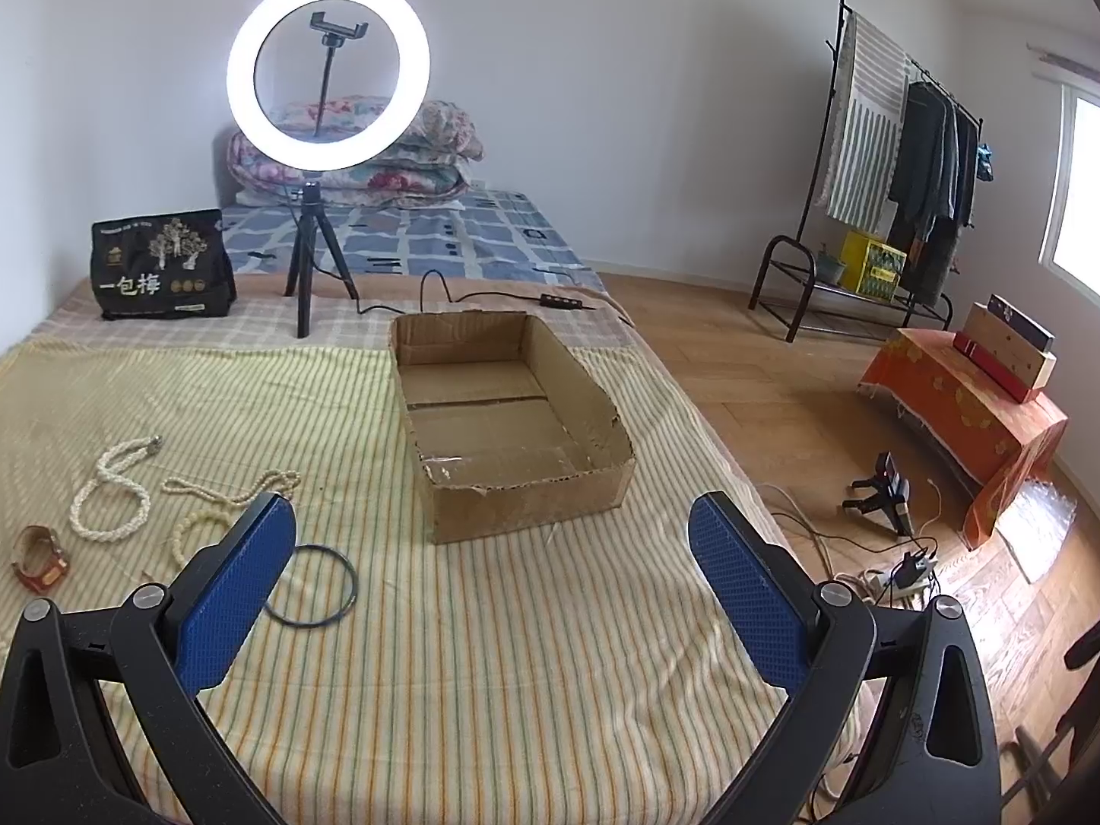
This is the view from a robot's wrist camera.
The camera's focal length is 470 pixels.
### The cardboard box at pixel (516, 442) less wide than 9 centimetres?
No

